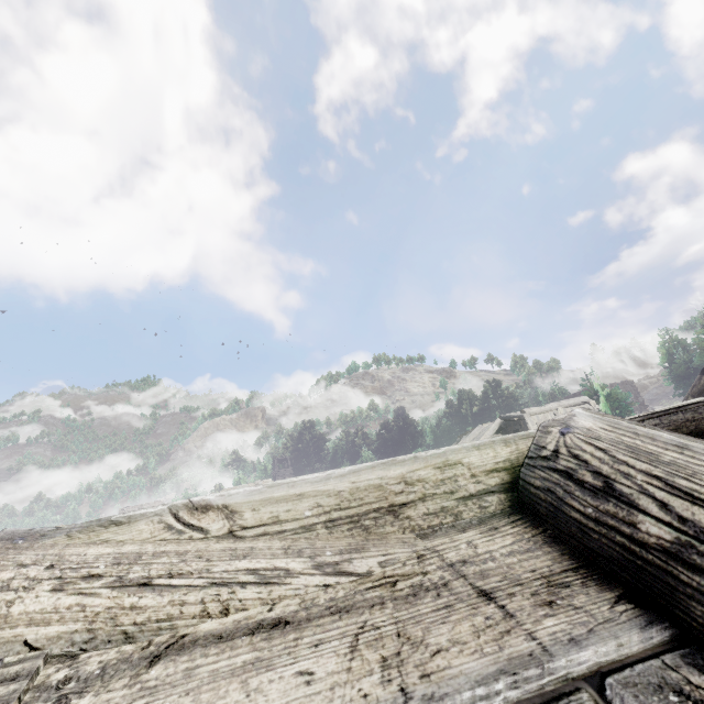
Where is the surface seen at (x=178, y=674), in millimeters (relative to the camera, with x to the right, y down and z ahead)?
(-421, 785, 855)

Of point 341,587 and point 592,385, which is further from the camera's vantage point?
point 592,385

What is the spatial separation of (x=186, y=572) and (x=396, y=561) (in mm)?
640

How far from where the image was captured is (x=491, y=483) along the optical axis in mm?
1354

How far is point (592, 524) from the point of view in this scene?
1018mm

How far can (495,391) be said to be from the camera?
246 feet

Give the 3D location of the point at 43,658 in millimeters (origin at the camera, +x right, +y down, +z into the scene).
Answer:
(-805, 799, 918)

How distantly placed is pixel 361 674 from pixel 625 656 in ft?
1.90

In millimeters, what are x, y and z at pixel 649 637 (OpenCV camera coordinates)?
(675, 647, 798)

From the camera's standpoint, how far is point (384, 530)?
4.08ft

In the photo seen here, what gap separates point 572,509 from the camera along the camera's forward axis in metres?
1.08

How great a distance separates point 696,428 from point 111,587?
409 centimetres

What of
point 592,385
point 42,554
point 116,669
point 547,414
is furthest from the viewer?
point 592,385

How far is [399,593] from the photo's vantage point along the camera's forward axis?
101cm

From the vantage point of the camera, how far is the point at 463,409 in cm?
7831

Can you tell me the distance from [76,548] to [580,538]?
1547mm

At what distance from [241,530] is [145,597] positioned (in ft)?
0.99

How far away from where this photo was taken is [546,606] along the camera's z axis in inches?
35.7

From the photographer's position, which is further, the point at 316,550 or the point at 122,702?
the point at 316,550

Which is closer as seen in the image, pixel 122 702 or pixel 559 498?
pixel 122 702

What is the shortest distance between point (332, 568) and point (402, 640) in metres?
0.29

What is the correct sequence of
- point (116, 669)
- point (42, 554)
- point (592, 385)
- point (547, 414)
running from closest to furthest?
point (116, 669) → point (42, 554) → point (547, 414) → point (592, 385)

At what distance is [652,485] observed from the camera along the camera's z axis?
3.02 feet
